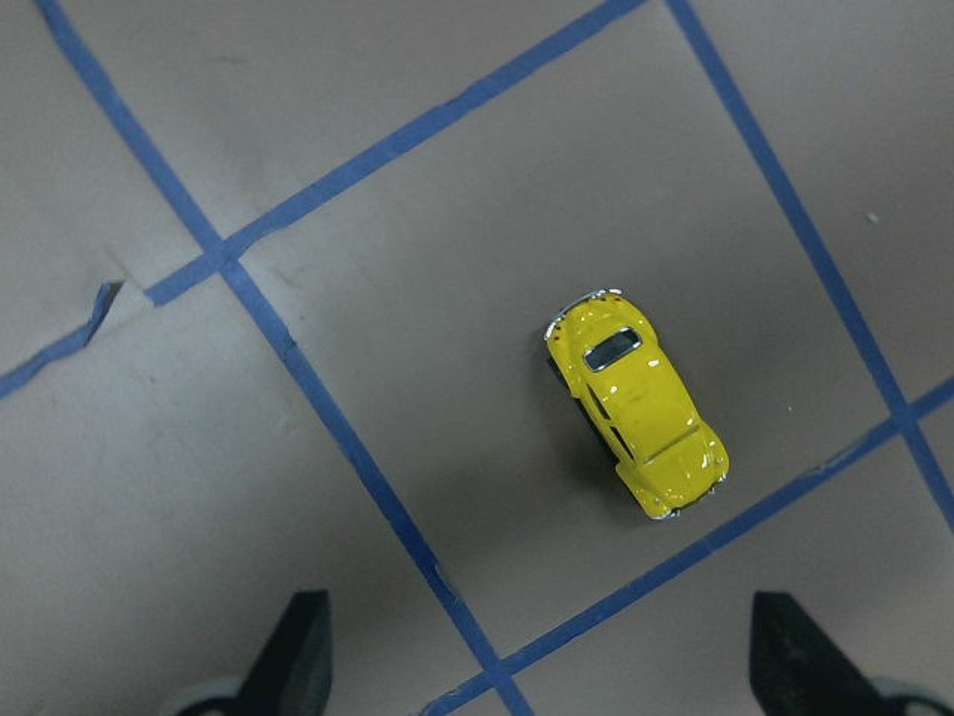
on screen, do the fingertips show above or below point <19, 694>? above
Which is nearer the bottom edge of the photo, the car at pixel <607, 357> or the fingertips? the fingertips
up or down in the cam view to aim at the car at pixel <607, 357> up
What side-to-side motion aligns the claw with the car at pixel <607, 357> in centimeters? right: 4.1
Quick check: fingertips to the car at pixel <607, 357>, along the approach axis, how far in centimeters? 14.6
